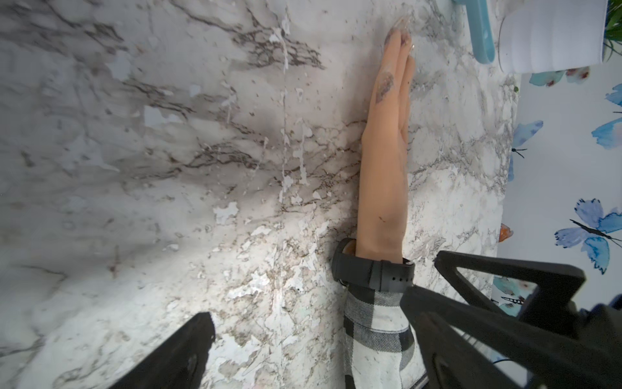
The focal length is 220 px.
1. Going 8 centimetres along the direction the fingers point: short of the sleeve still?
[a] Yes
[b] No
b
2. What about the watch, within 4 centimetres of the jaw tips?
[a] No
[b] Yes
a
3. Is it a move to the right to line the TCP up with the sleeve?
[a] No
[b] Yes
b
